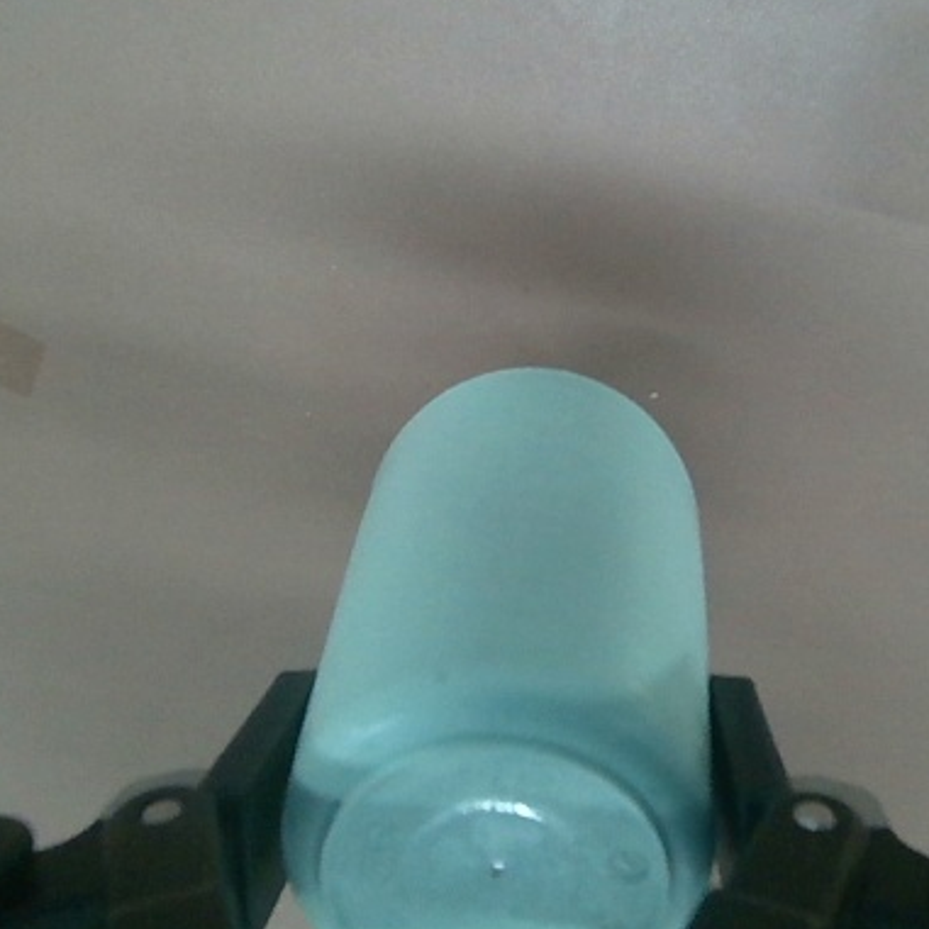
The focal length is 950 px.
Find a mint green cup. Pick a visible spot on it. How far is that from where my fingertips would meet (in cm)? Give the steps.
Where the fingertips would meet: pixel (521, 720), depth ≈ 16.4 cm
Mint green cup: pixel (498, 798), depth ≈ 11.6 cm
Ahead = object depth - fingertip depth = 11.6 - 16.4 = -4.8 cm
Right of the fingertips ≈ 0.0 cm
Down from the fingertips ≈ -0.8 cm
Straight-line distance = √(ahead² + right² + down²) = √((-4.8)² + 0.0² + (-0.8)²) = 4.9 cm
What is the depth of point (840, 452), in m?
0.334
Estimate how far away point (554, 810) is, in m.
0.117
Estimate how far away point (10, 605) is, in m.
0.370
